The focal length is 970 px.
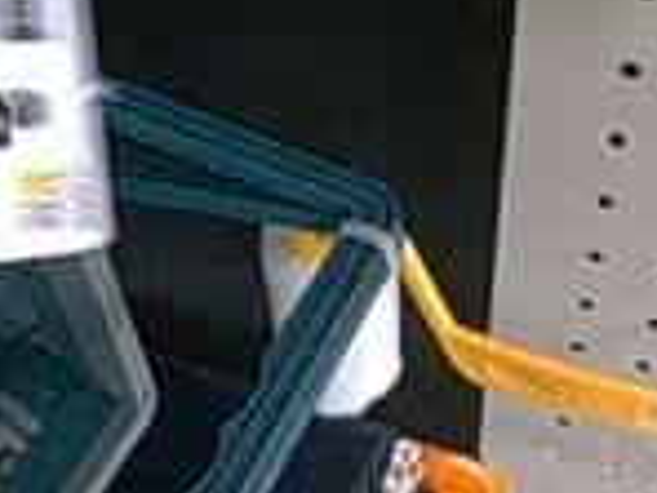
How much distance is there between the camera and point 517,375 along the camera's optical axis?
11.68 inches

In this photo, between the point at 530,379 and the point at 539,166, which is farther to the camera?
the point at 539,166

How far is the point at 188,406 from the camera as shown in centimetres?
145.5

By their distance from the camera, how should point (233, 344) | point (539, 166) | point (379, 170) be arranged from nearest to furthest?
point (539, 166)
point (379, 170)
point (233, 344)

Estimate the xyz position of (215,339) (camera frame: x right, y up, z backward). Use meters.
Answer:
(-0.066, -0.056, -0.581)

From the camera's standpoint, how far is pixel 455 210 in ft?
1.334

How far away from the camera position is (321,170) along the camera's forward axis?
0.820 ft

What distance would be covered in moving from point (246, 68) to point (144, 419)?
14.7 centimetres

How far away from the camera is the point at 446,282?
440 millimetres

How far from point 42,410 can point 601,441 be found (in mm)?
252

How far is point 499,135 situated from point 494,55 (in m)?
0.035

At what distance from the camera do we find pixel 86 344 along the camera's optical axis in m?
0.360

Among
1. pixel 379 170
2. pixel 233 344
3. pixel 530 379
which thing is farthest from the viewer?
pixel 233 344

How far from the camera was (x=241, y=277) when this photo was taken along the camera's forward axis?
0.513 meters

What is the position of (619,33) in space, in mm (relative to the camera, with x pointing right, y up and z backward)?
(91, 66, -297)

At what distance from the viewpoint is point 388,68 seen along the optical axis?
0.369m

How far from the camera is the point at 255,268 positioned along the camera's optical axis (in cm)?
50.3

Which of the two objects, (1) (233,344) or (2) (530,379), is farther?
(1) (233,344)

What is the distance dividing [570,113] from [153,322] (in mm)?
336

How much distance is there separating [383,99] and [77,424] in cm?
17.2

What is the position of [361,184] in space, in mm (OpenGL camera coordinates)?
(9, 16, -248)

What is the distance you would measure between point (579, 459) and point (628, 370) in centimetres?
8.2
